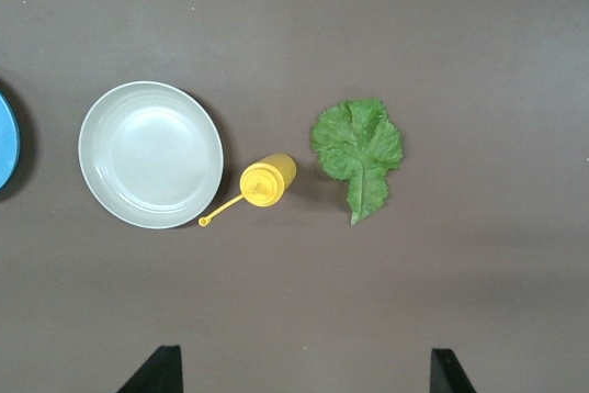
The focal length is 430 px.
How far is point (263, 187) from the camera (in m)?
0.440
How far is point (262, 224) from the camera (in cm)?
60.6
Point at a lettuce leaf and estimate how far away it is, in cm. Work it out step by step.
Pixel: (355, 142)
Edges: (337, 105), (386, 197)
Size in pixels = sqrt((386 - 337)**2 + (197 - 105)**2) = 104 px
Real size ~ 14.0 cm
Depth = focal length * real size / size in pixels = 430 * 14.0 / 104 = 57.9 cm
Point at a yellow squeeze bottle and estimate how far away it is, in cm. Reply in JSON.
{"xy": [265, 179], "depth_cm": 43.8}
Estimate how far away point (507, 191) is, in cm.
58.5
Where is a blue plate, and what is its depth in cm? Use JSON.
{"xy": [0, 122], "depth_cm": 57.3}
